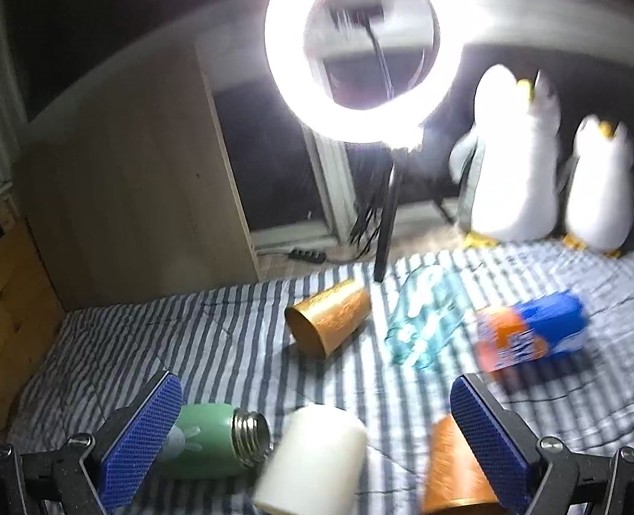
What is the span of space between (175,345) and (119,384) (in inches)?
4.67

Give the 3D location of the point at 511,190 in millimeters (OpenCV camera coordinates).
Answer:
(302, -109, 431)

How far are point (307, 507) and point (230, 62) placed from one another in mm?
575

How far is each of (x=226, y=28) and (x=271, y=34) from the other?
8.09 inches

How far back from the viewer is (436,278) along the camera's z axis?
0.339 meters

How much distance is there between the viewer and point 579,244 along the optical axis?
41.0 cm

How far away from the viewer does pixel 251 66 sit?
1.490ft

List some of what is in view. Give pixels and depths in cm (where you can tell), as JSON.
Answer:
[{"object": "orange-blue soda bottle", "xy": [533, 332], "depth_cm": 26.1}, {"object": "ring light", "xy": [363, 31]}, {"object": "copper cup", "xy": [454, 478], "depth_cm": 17.1}, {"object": "white cup", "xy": [313, 468], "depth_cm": 20.4}, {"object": "clear blue bottle", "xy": [425, 324]}, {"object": "green flask", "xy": [213, 447], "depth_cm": 24.4}]

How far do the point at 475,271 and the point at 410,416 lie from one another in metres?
0.242

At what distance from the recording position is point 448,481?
0.172 m

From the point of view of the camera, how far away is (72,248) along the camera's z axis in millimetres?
573

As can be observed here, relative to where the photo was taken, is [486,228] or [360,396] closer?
[360,396]

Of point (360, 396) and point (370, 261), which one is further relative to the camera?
point (370, 261)

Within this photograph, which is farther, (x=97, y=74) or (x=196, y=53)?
(x=97, y=74)

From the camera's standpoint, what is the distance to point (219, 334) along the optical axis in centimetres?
45.9

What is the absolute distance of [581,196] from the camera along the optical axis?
0.378 metres

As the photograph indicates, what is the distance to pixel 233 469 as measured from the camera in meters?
0.250

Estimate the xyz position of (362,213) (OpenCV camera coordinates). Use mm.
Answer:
(84, -82, 598)
